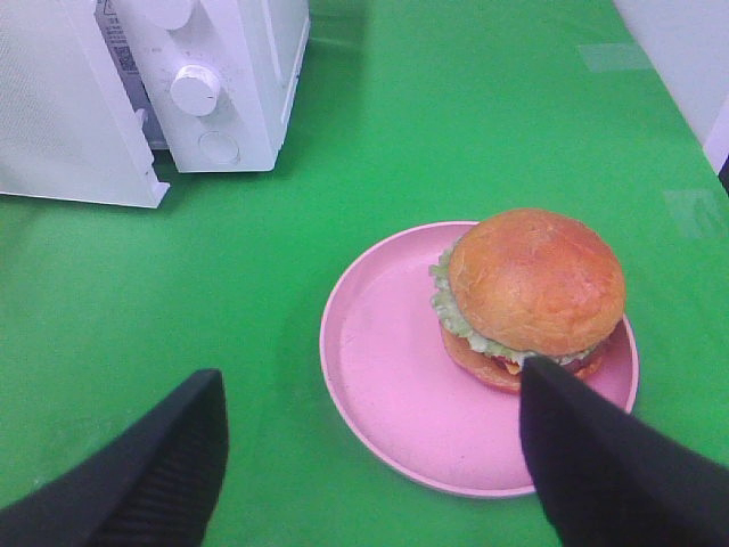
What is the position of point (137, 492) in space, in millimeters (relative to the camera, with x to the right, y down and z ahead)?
(-30, 31, 75)

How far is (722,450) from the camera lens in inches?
14.10

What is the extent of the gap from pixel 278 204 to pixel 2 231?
248 mm

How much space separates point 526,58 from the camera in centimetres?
66.7

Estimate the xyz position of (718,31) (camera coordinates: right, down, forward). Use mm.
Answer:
(320, -200, 520)

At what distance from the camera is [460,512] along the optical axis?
0.340 meters

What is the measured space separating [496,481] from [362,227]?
23.5 cm

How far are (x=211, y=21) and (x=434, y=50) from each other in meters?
0.341

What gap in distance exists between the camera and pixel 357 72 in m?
0.664

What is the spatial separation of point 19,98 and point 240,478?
358mm

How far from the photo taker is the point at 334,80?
656 millimetres

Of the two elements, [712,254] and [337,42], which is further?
[337,42]

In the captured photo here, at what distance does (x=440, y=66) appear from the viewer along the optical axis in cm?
66.4

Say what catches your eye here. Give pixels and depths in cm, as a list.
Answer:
- burger (530, 293): 33.1 cm
- plain pink plate (383, 386): 39.4 cm

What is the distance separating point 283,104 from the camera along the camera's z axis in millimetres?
549

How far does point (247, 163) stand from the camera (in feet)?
1.713

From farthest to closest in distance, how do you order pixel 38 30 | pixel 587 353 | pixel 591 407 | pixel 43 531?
pixel 38 30
pixel 587 353
pixel 591 407
pixel 43 531

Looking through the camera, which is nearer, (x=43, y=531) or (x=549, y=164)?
(x=43, y=531)
